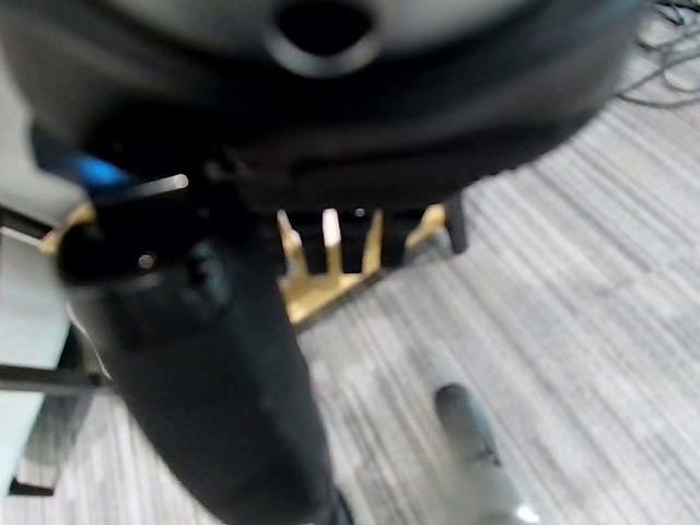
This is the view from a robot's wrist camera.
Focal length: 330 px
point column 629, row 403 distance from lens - 17 inches
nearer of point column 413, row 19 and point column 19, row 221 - Point column 413, row 19
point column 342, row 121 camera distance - 2 inches
